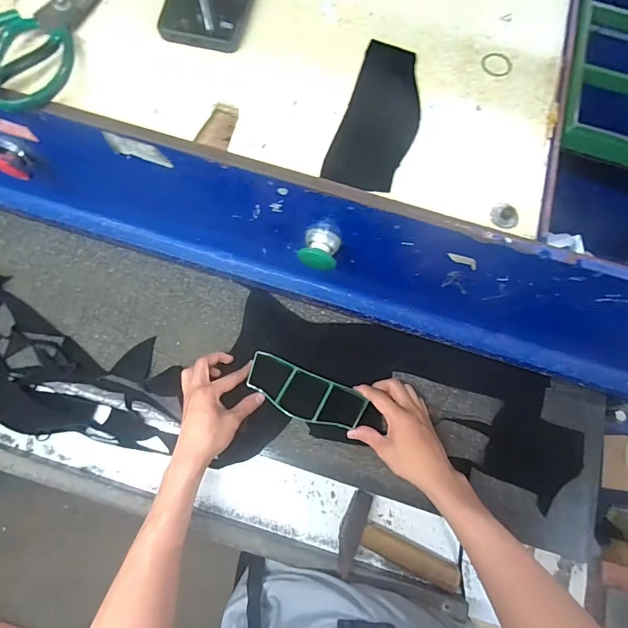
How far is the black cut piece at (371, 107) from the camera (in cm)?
35.3
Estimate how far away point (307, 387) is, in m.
0.53
